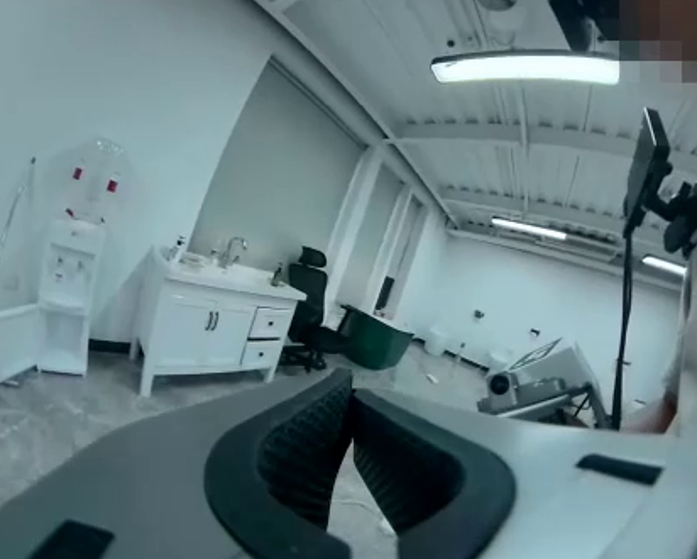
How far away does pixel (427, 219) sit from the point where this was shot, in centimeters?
426.1
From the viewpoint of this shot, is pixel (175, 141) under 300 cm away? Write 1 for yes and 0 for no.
1
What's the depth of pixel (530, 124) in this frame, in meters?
1.892
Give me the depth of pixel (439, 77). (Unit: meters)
1.474
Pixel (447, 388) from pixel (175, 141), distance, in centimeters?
388.2
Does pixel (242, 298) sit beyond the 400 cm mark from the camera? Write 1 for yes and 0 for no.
0
